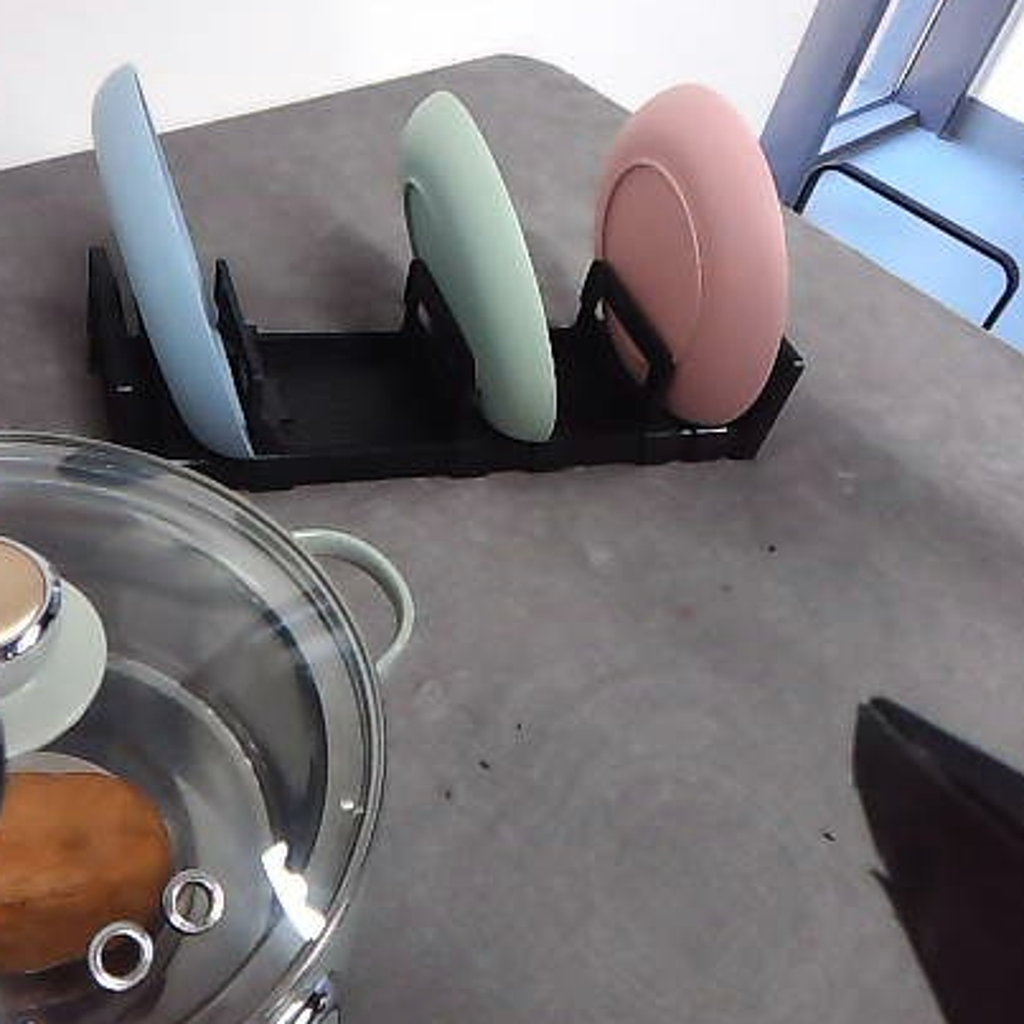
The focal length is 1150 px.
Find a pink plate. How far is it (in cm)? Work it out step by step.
Pixel: (692, 219)
Opposite edges: (638, 113), (764, 384)
Apparent size = sqrt((764 - 638)^2 + (384 - 113)^2) = 299 px
Real size ≈ 17.3 cm
Depth = focal length * real size / apparent size = 1150 * 17.3 / 299 = 66.5 cm
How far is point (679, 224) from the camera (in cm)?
63.5
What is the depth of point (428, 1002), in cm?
44.9
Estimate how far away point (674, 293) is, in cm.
65.6
